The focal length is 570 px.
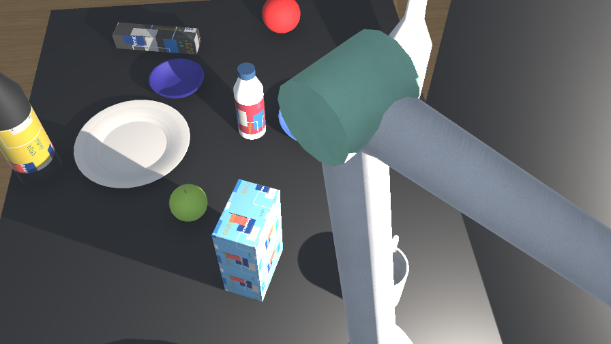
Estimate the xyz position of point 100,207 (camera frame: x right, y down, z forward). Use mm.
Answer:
(-352, 60, 985)

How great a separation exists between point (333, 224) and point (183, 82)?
0.78m

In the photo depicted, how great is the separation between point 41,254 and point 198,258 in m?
0.25

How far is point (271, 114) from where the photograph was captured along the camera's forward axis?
1.12 metres

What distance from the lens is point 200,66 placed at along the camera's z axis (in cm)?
115.7

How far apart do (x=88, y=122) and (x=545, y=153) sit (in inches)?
32.90

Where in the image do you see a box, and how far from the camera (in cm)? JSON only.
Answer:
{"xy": [249, 239], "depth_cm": 75.3}

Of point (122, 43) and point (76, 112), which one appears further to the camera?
point (122, 43)

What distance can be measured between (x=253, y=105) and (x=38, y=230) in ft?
1.37

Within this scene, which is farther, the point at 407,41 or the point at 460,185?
the point at 407,41

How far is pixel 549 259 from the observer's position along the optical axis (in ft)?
1.36

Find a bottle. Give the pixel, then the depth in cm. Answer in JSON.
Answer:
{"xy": [249, 102], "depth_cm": 99.8}

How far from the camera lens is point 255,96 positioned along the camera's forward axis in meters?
0.99

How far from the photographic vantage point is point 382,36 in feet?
1.23

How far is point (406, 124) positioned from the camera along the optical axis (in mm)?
371

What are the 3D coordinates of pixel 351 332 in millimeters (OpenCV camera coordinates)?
(47, 163, 584)

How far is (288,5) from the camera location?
1.20 m

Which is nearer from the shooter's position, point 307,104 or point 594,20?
point 307,104

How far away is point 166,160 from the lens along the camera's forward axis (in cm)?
103.3

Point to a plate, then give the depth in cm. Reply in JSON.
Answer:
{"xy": [131, 143], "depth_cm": 106.4}

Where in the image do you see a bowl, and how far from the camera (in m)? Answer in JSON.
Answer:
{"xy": [176, 78], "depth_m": 1.167}
